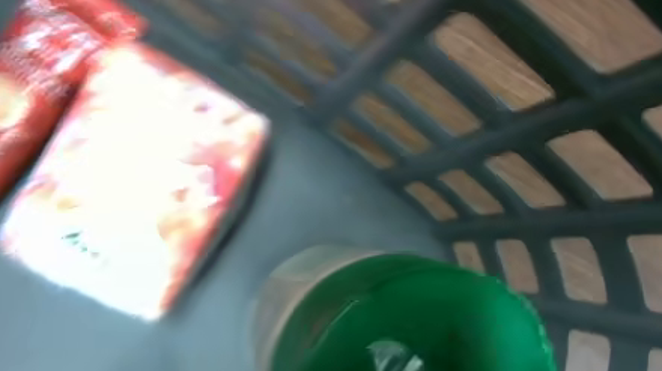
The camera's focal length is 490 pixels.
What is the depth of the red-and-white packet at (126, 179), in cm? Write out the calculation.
Real span ≈ 5.9 cm
Endpoints: (53, 139), (218, 230)
Span in pixels = √((218 - 53)² + (230 - 139)²) = 188 px
Depth = focal length · real span / span in pixels = 490 · 5.9 / 188 = 15.4 cm
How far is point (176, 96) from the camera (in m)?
0.16
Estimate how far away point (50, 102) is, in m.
0.16
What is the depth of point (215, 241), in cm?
17.7
